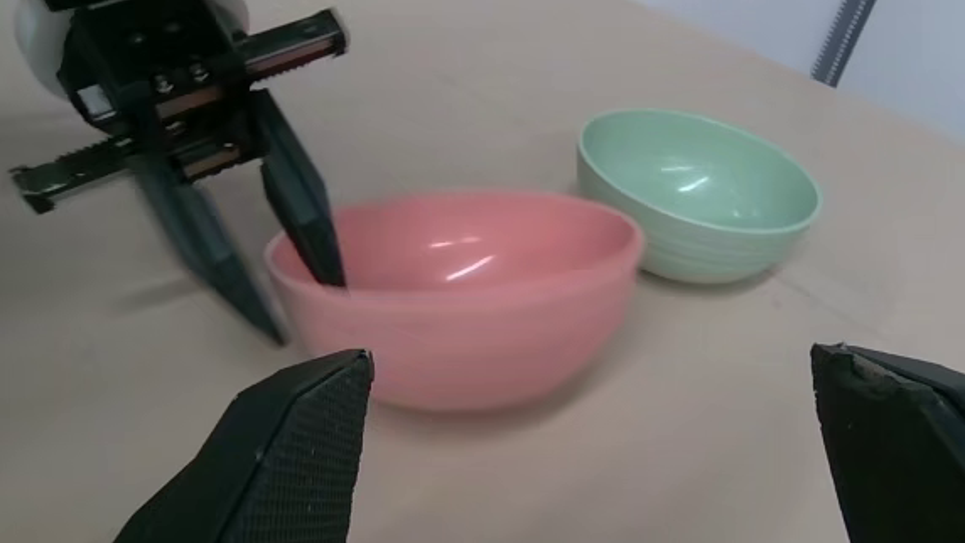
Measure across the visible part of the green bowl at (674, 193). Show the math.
Real size: about 11.1 cm
Edges: (580, 162), (800, 235)
Size in pixels = sqrt((800 - 580)^2 + (235 - 162)^2) = 232 px
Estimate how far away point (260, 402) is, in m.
0.076
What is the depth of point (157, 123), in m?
0.198
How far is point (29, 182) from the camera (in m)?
0.202
